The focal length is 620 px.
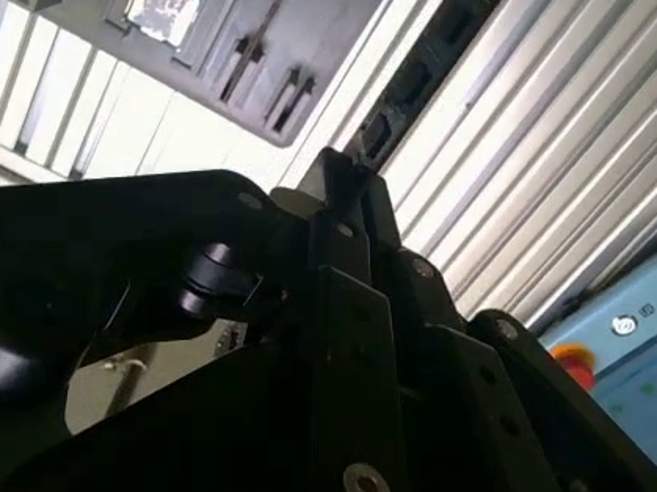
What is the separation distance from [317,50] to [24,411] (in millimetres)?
319

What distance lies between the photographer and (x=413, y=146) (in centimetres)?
39.8

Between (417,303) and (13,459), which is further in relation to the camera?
(417,303)

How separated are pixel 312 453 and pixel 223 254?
4.6cm

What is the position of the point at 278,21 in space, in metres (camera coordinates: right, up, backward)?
(-0.029, 0.130, -0.350)

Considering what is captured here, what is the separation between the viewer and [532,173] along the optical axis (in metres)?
0.405

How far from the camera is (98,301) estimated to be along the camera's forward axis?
77mm

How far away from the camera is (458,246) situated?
436 mm

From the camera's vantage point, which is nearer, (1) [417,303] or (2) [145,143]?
(1) [417,303]

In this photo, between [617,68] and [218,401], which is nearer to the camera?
[218,401]

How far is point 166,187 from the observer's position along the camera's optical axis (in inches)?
4.02

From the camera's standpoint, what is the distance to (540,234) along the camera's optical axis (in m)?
0.431

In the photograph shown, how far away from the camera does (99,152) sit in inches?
15.93

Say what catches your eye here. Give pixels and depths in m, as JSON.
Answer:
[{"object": "ram", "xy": [427, 66], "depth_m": 0.139}]

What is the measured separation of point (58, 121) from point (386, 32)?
21.6cm

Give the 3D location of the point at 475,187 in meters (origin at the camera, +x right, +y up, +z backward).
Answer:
(0.098, 0.039, -0.413)

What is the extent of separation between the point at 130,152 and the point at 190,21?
0.342ft

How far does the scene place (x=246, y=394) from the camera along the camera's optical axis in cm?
8.0
